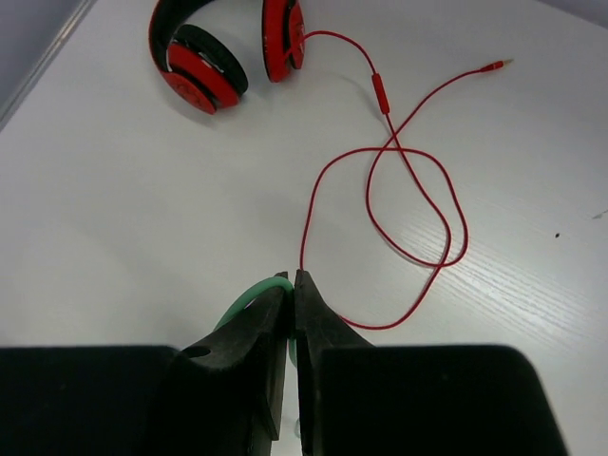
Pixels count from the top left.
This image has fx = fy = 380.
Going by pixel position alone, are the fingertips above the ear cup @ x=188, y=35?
No.
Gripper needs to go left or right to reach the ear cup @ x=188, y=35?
Confirmed: left.
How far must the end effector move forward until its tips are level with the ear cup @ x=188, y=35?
Around 295 mm to go.
